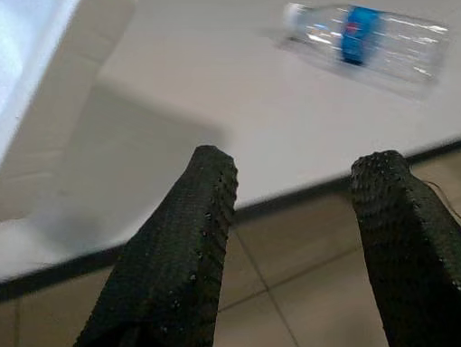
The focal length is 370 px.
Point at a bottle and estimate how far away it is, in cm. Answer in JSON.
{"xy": [398, 45], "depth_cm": 32.4}
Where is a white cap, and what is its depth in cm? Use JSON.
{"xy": [293, 9], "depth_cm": 35.4}
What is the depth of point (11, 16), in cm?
14.5
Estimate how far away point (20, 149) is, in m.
0.124
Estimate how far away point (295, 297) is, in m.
0.886
